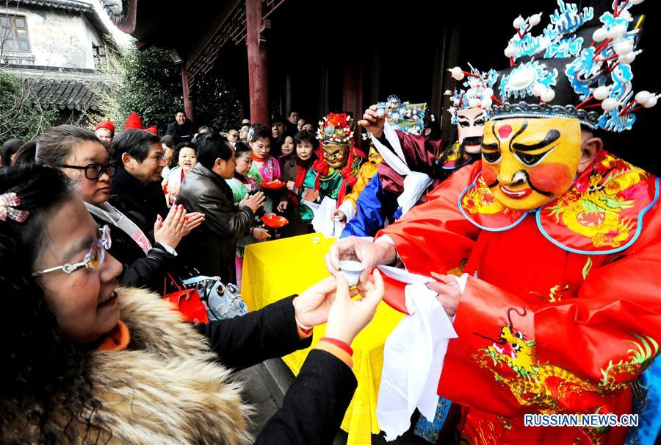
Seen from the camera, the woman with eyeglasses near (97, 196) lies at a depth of one hundred twenty-six centimetres.
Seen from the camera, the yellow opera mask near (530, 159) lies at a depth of eighty-four centimetres.
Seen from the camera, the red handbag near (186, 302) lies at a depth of one hundred thirty-four centimetres.
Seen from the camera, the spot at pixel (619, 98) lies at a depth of eighty-one centimetres.
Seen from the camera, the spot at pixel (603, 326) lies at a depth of seventy-eight centimetres.
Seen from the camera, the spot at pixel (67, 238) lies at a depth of sixty-six centimetres.
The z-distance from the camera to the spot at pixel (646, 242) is eighty centimetres.
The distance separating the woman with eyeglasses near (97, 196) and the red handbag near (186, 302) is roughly forty-four centimetres.
